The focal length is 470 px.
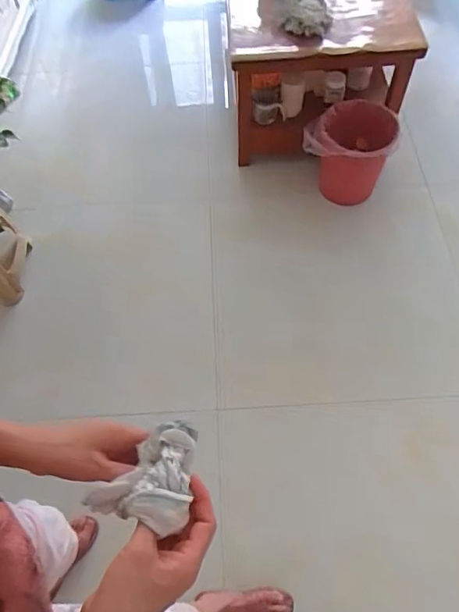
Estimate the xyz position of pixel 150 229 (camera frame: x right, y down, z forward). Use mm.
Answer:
(-279, -268, 1653)

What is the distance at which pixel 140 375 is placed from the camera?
1630mm

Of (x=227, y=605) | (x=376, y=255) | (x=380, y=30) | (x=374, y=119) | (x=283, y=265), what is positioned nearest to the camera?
(x=227, y=605)

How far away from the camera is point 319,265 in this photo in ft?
6.50

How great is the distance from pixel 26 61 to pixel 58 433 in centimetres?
225.0

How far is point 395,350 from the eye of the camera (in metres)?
1.90

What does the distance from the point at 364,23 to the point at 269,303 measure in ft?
3.87

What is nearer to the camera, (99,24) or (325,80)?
(325,80)

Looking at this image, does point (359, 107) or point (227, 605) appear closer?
point (227, 605)

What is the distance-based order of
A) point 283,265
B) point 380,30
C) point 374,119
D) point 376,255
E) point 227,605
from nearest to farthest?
1. point 227,605
2. point 380,30
3. point 374,119
4. point 376,255
5. point 283,265

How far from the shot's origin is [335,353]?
2.10 metres

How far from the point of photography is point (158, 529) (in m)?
0.37

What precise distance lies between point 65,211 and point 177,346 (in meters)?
0.62

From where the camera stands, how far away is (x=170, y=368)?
1.64 m

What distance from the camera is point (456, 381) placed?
1.76 meters

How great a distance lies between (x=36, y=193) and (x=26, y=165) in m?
0.10

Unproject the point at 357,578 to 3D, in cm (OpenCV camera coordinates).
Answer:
(34.1, 72.9, 125.6)

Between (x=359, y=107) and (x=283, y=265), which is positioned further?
(x=283, y=265)

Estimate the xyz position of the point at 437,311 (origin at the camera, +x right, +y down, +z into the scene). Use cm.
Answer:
(79.1, 2.2, 178.5)

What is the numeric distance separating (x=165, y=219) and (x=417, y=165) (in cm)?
94.4

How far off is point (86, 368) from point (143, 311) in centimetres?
27.2

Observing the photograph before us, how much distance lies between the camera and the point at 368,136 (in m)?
1.56

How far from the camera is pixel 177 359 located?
164.1 cm
